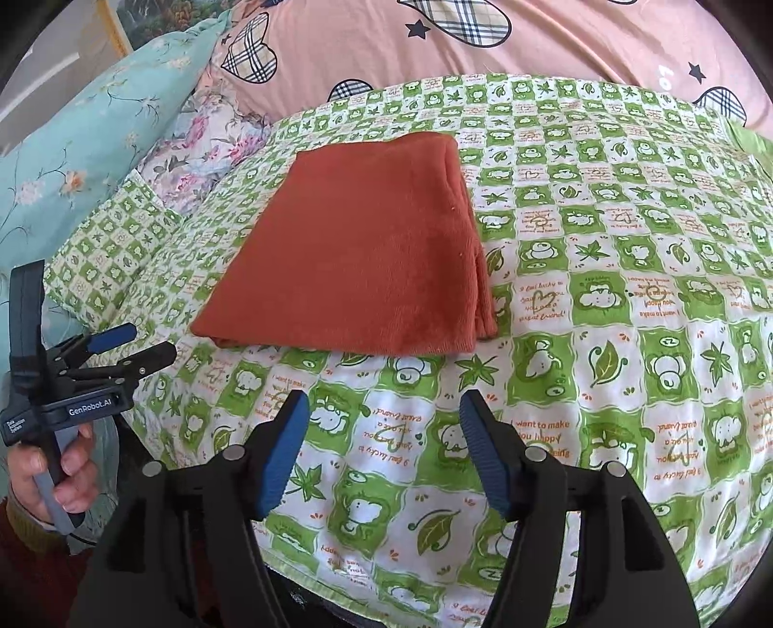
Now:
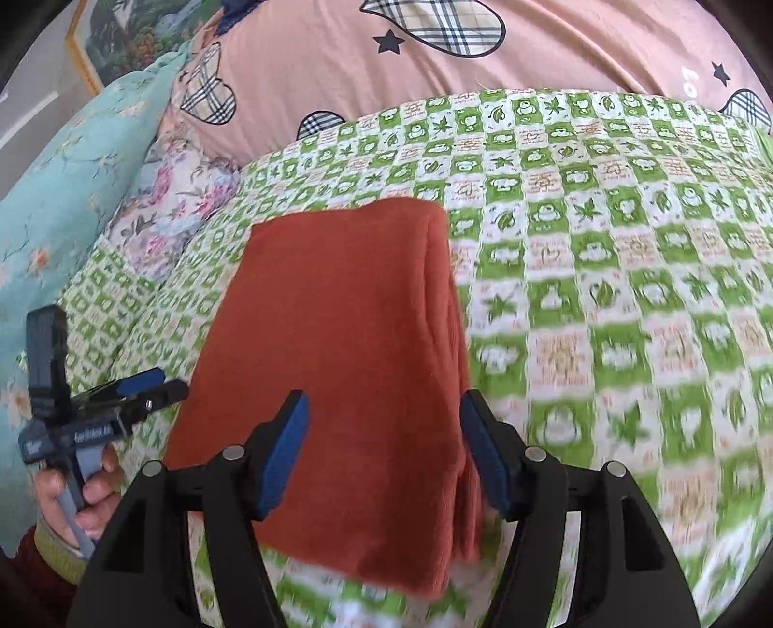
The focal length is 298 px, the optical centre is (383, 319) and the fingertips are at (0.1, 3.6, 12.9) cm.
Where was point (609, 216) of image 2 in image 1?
[579, 155]
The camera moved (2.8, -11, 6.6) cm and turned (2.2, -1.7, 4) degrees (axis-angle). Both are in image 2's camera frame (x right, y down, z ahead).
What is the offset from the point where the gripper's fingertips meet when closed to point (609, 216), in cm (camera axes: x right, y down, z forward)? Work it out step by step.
Match in image 1: (579, 155)
Lens distortion: too large to triangulate
Depth by eye: about 19.3 cm
Right of the camera: about 19.9 cm
Down from the camera: about -9.0 cm
From the fingertips = (right, down, depth) - fingertips = (19.9, -9.0, 19.3) - (0.1, 3.6, 12.9) = (19.8, -12.6, 6.4) cm
Is that point where the fingertips would close? no
